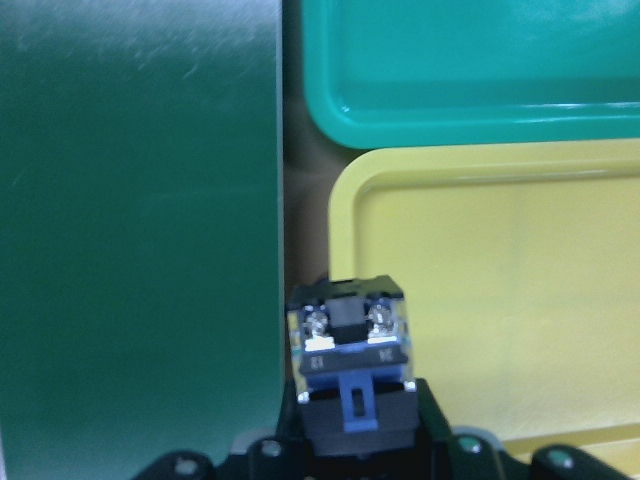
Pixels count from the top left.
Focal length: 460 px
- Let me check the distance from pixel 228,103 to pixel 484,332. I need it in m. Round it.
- about 0.24 meters
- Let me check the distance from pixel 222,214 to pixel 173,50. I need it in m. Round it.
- about 0.08 meters
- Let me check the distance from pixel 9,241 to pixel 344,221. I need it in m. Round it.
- about 0.17 meters
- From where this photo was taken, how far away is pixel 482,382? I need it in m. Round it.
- about 0.34 meters
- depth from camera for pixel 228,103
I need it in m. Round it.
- about 0.22 meters
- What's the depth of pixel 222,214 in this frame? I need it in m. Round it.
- about 0.23 meters
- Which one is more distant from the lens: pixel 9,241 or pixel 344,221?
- pixel 344,221
